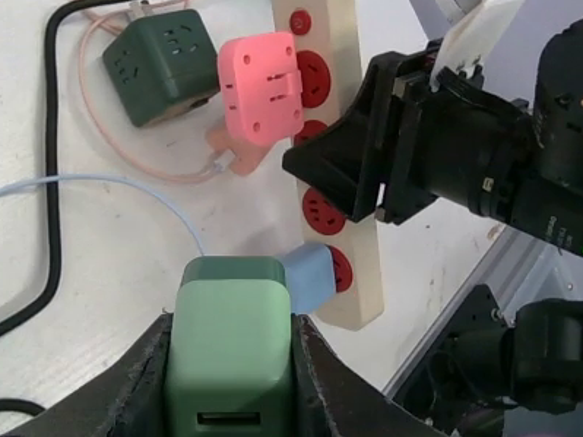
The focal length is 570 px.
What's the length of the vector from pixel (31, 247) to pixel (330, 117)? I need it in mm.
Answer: The distance is about 200 mm.
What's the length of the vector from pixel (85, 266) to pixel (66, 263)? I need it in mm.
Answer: The distance is about 12 mm.
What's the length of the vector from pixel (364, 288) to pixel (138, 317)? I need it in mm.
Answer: The distance is about 157 mm.
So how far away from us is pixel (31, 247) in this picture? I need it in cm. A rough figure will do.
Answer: Roughly 33 cm.
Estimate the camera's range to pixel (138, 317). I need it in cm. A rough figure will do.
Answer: Around 37 cm.
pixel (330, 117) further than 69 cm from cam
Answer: No.
